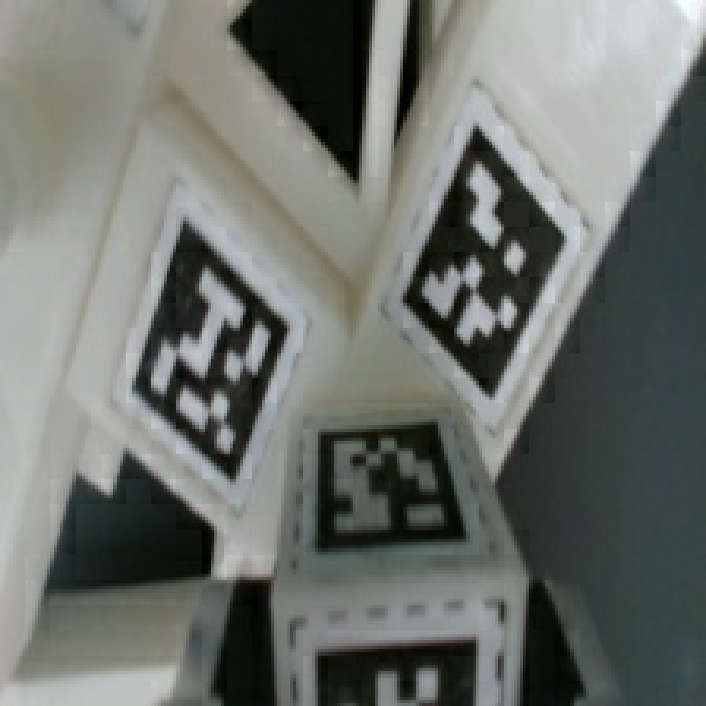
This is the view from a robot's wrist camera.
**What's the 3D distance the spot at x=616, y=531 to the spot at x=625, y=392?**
Roughly 3.6 cm.

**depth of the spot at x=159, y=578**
Roughly 20.8 cm.

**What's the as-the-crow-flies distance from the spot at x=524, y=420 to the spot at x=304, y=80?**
Roughly 11.3 cm.

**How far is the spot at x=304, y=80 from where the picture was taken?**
Roughly 17.0 cm.

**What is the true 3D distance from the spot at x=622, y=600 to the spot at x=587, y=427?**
Roughly 5.2 cm.

